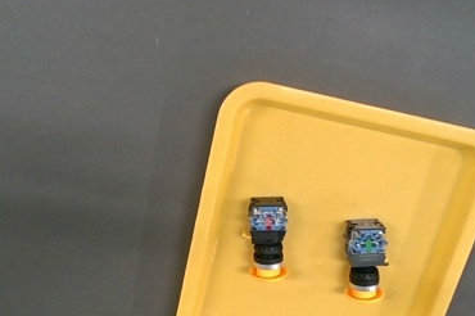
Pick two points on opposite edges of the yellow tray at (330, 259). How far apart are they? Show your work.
Real size: about 26.3 cm
Edges: (194, 229), (454, 288)
Size in pixels = sqrt((454 - 194)^2 + (288 - 229)^2) = 267 px
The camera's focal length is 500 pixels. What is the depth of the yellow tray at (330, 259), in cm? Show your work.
Depth = focal length * real size / size in pixels = 500 * 26.3 / 267 = 49.3 cm
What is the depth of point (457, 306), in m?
0.527
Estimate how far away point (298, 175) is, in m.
0.483
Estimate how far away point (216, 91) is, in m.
0.461
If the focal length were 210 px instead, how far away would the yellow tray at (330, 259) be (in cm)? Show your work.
Depth = focal length * real size / size in pixels = 210 * 26.3 / 267 = 20.7 cm
